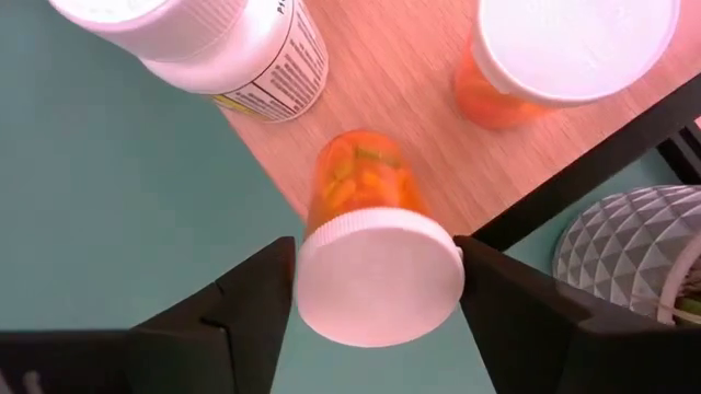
How much space is there between your fingertips and the orange bottle at pixel (367, 192)?
A) 0.4 in
B) 0.8 in
B) 0.8 in
